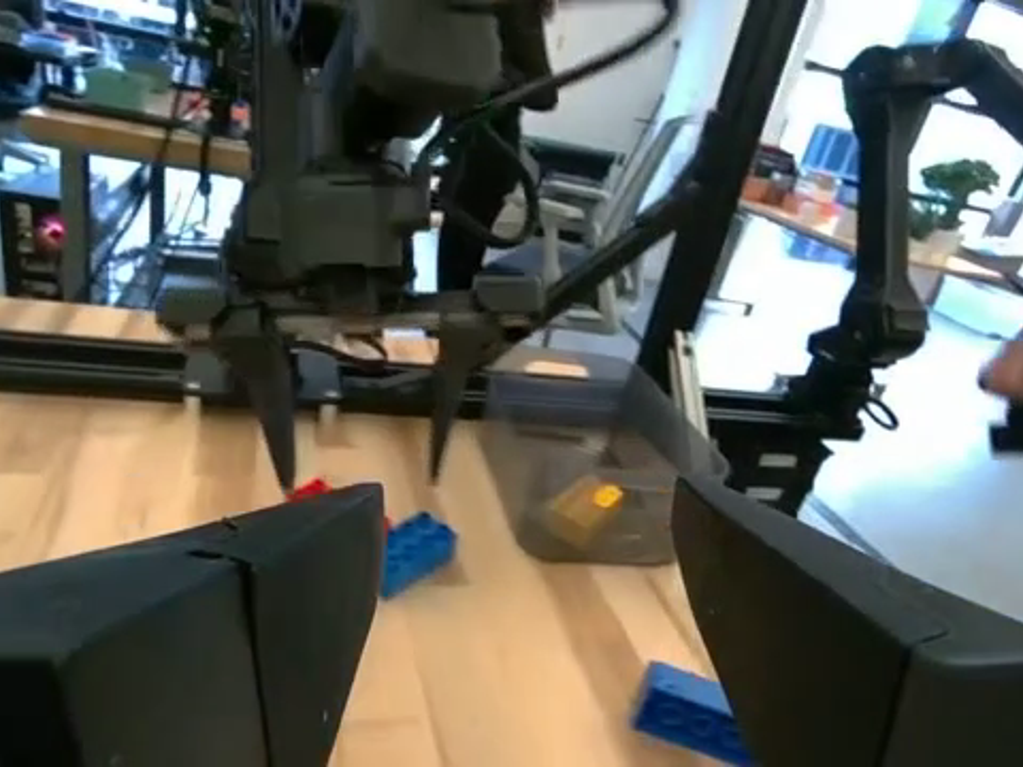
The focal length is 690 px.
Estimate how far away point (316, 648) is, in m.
0.08
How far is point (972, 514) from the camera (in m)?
2.69
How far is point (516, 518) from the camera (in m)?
0.48
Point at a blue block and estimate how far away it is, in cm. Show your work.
Pixel: (420, 544)
Edge pixels: (394, 526), (425, 577)
Span in pixels = √((425 − 394)² + (577 − 526)²) = 60 px
Actual span ≈ 3.7 cm
Depth = focal length × actual span ÷ span in pixels = 690 × 3.7 ÷ 60 = 42.5 cm
